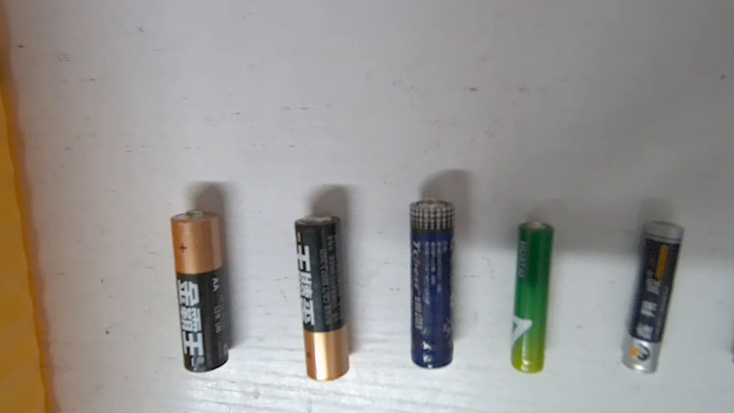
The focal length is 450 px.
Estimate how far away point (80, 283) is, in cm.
15.9
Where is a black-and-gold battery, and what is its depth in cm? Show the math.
Location: (198, 230)
Edges: (195, 210), (208, 370)
Span in pixels = sqrt((208 - 195)^2 + (370 - 210)^2) = 161 px
Physical span ≈ 4.8 cm
Distance from the camera = focal length * physical span / span in pixels = 450 * 4.8 / 161 = 13.4 cm
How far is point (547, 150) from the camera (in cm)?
13.3
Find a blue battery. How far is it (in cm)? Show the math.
Location: (431, 213)
Edges: (432, 199), (432, 368)
Span in pixels = 368 - 199 = 169 px
Physical span ≈ 4.8 cm
Distance from the camera = focal length * physical span / span in pixels = 450 * 4.8 / 169 = 12.8 cm
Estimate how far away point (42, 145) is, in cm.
15.0
